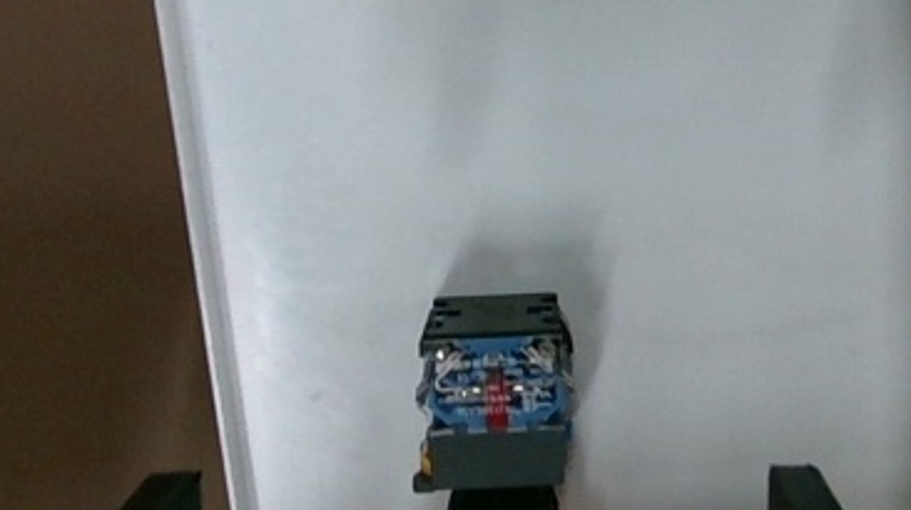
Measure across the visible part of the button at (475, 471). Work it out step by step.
Real size ≈ 3.5 cm
Edge pixels: (418, 474), (563, 467)
Apparent size = √((563 − 418)² + (474 − 467)²) = 145 px
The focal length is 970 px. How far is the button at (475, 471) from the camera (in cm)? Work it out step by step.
Depth = focal length × real size ÷ apparent size = 970 × 3.5 ÷ 145 = 23.4 cm
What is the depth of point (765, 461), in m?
0.259
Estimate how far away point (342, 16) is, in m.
0.232
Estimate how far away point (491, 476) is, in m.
0.221
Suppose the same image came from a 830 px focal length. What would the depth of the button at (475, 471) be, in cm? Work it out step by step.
Depth = focal length × real size ÷ apparent size = 830 × 3.5 ÷ 145 = 20.0 cm
